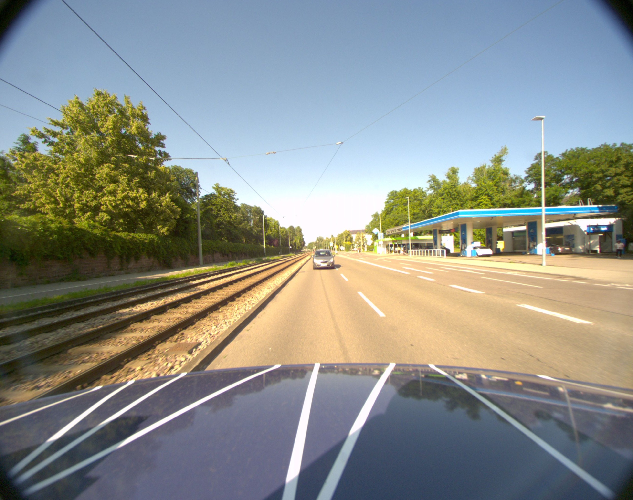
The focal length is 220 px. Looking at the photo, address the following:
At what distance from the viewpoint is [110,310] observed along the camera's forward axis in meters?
7.34

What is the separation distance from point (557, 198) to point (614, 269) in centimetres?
3830

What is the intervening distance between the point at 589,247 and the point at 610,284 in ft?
92.2

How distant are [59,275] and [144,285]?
5268 millimetres

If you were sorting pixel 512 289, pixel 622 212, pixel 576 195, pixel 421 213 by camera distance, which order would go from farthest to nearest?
1. pixel 421 213
2. pixel 576 195
3. pixel 622 212
4. pixel 512 289

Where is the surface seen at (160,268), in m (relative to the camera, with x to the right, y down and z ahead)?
(-13.75, 1.40, 19.47)

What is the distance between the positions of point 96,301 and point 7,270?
19.4ft

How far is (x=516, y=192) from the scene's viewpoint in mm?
52830

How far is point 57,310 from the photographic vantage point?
23.2ft

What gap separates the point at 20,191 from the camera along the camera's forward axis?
1797 cm

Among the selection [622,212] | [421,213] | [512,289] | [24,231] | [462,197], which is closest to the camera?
[512,289]

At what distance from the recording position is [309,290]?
9376mm

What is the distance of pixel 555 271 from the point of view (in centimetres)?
1347

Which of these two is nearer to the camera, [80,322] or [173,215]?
[80,322]

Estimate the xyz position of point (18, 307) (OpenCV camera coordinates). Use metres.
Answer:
(-9.44, 1.72, 7.01)

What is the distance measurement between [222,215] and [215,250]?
1391 cm

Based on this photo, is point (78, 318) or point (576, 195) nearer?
point (78, 318)

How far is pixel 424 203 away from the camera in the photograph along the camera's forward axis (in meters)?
74.4

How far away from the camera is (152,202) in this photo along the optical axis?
1890cm

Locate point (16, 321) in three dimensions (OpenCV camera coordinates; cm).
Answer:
(-823, 187, 607)

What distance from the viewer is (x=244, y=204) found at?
225ft

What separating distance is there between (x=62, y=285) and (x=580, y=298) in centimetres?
2175
